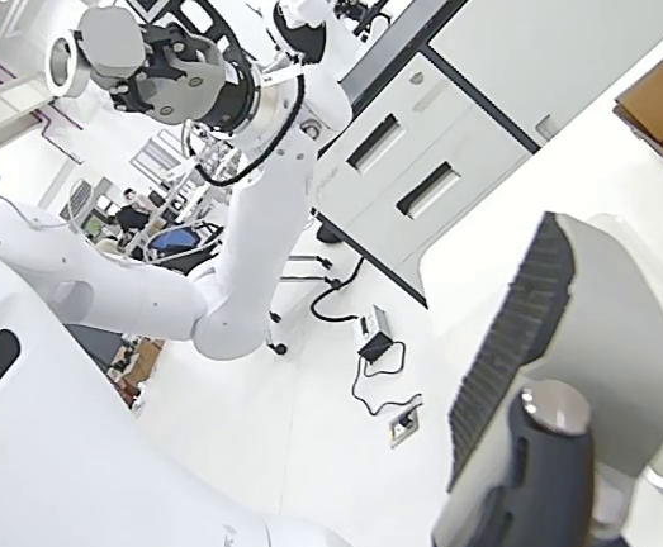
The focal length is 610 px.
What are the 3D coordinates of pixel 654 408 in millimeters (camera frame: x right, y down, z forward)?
(40, 17, 83)

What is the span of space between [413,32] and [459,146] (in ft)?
0.687

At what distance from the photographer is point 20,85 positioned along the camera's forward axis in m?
5.763

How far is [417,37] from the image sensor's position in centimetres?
100.1

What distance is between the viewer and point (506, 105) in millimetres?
1066

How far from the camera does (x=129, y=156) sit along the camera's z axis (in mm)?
5442

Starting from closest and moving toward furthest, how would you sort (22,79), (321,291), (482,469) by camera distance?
1. (482,469)
2. (321,291)
3. (22,79)

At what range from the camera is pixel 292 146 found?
554 mm

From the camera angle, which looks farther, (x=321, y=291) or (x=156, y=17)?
(x=321, y=291)

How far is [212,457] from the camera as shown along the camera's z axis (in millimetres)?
3225

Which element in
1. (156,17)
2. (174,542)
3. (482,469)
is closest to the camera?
(482,469)

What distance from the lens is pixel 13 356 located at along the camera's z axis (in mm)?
413

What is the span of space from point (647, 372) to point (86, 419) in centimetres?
43.2

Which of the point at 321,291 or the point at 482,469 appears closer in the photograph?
the point at 482,469

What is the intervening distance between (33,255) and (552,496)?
59.6 cm

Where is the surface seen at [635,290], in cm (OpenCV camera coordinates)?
(4.1, 0.2, 9.0)

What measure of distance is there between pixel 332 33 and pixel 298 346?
5.453 ft

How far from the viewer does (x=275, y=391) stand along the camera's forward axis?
10.110 feet

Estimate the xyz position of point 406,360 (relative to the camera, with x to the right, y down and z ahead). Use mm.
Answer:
(234, 305, 2220)

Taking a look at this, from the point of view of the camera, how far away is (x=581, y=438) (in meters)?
0.078

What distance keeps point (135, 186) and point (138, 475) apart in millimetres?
5269

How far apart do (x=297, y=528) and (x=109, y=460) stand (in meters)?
0.195
